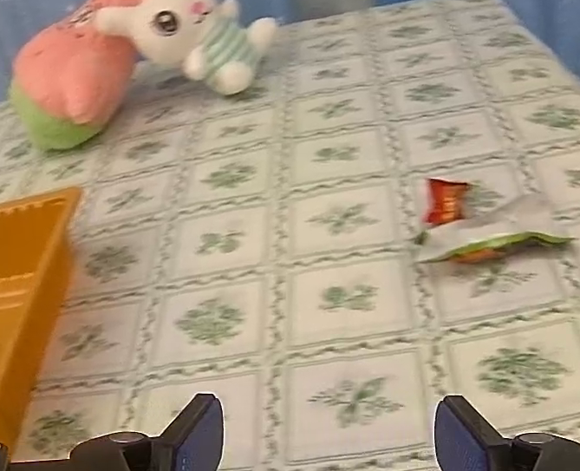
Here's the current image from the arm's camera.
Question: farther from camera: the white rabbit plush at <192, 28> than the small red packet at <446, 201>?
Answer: yes

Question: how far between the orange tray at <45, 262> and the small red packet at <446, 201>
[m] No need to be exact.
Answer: Estimated: 0.30 meters.

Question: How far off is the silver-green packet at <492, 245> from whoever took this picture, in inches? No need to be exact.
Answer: That's 17 inches.

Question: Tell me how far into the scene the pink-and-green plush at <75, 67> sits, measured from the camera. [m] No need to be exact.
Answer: It's 0.66 meters away.

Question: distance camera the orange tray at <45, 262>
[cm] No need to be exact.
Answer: Approximately 46 centimeters.

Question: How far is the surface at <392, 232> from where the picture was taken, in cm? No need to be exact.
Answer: 49 centimeters, roughly.

